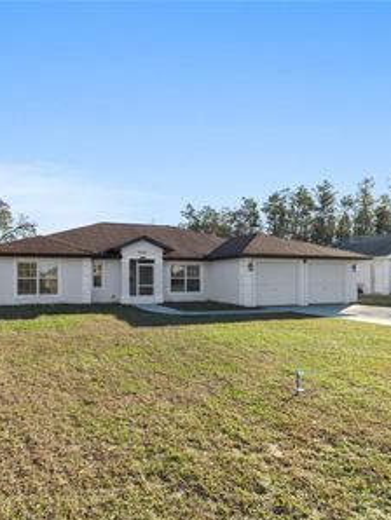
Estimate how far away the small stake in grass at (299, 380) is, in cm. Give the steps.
Edges: (298, 369), (299, 395)
True span ≈ 35.7 cm
Span in the image = √((299 − 298)² + (395 − 369)²) = 26 px
Focal length ≈ 370 px
Depth = focal length × true span / span in the image = 370 × 35.7 / 26 = 508.0 cm
